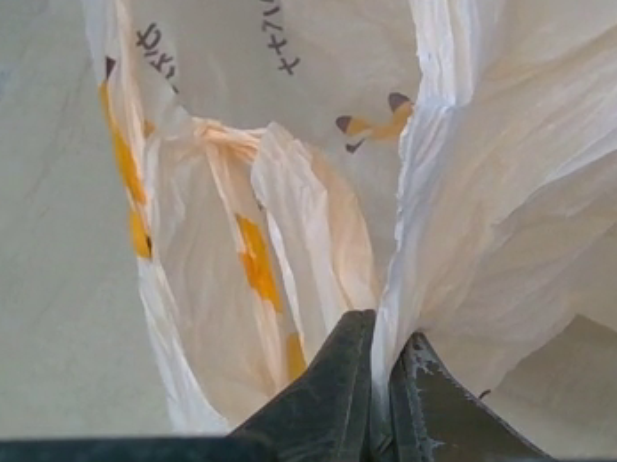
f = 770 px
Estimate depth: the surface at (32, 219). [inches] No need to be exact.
15 in or so.

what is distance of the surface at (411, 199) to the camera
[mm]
It's roughly 128 mm from the lens.

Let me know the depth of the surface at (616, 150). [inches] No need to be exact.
Around 6 in.

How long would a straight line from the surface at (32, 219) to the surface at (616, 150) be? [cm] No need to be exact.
approx 29 cm

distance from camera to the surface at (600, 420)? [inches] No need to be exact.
The surface at (600, 420) sits about 10 in away.

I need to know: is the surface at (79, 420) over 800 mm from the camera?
nope

